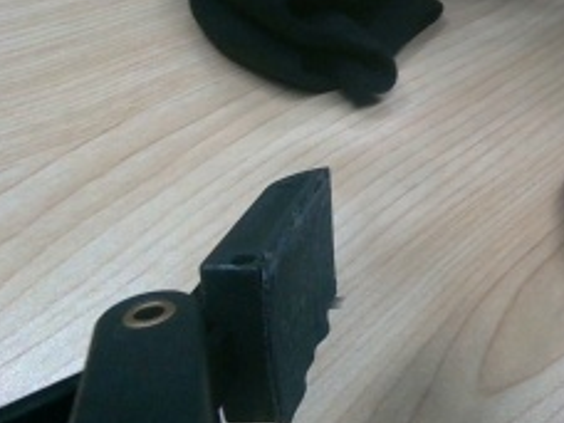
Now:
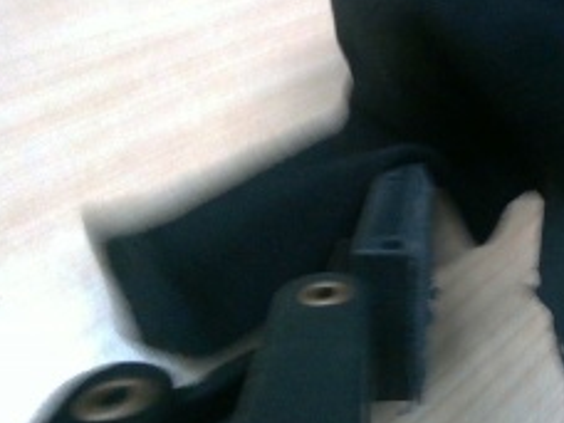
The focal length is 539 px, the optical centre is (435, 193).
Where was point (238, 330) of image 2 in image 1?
[360, 74]
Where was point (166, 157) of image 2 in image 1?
hidden
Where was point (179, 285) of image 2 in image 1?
[327, 34]
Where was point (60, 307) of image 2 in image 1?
[222, 81]
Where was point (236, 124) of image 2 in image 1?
out of view
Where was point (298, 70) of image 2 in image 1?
out of view
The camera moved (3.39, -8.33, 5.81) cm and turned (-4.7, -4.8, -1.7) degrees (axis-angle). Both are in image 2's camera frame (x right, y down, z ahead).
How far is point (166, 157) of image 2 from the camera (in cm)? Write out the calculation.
In image 1: hidden, so can't triangulate
Estimated depth ≈ 15.5 cm
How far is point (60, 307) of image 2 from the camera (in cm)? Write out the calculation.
In image 1: (222, 81)
Lens distortion: small
With the camera's turn undone = (222, 81) rotated by (4.7, 4.8, 1.7) degrees = (273, 32)
Shift in y = 32 - 307 = -275 px
Pixels from centre = 32 - 193 = -161 px
Depth = (focal length · move down - pixels from centre · move ahead) / shift = (539 · (-8.33) - (-161) · 5.81) / (-275) = (-4489.87 - (-935.41)) / (-275) = -3554.46 / (-275) = 12.9 cm
